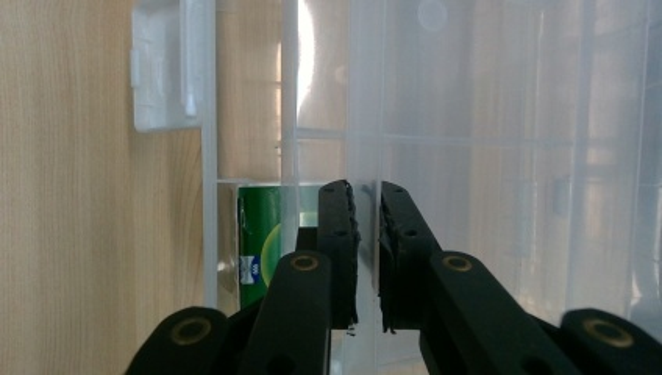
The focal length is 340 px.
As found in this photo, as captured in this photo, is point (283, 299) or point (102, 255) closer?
point (283, 299)

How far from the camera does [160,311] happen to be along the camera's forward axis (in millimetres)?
239

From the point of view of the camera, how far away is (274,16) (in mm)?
260

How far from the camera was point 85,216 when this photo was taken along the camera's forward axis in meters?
0.220

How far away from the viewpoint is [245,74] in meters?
0.254

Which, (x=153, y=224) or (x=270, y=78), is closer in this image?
(x=153, y=224)

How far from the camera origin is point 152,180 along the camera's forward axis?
23.5 cm

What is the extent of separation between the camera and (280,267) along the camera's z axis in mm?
70

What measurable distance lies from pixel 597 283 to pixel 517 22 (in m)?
0.186

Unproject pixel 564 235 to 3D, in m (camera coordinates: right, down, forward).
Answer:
(0.154, 0.032, 0.222)

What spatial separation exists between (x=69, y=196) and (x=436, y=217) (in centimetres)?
22.9

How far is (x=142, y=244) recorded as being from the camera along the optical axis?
9.21 inches

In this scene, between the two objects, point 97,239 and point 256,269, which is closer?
point 256,269

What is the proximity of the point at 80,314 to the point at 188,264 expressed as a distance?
2.81 inches

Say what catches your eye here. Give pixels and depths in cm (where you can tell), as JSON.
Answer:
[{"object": "green packet", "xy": [261, 235], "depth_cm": 18.2}, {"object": "thin clear wall", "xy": [363, 117]}]

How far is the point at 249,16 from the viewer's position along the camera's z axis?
0.831 ft

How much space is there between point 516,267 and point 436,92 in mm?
119

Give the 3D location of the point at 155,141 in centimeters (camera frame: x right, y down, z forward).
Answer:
(-12.1, -3.2, 23.4)
